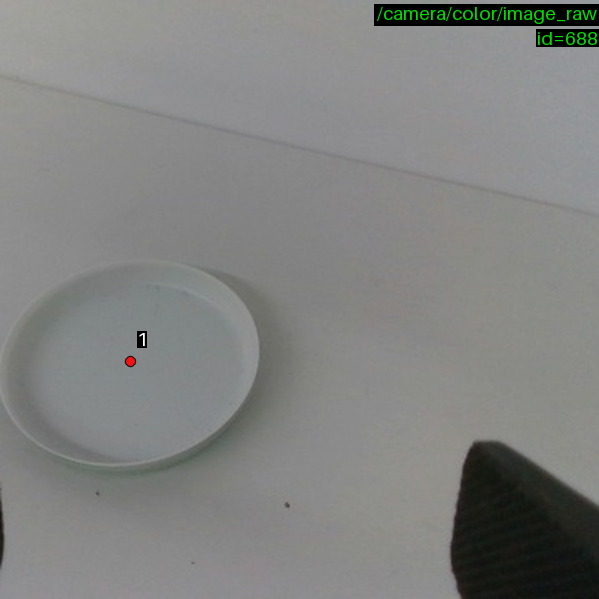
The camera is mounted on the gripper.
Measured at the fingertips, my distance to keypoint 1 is 0.442 metres.
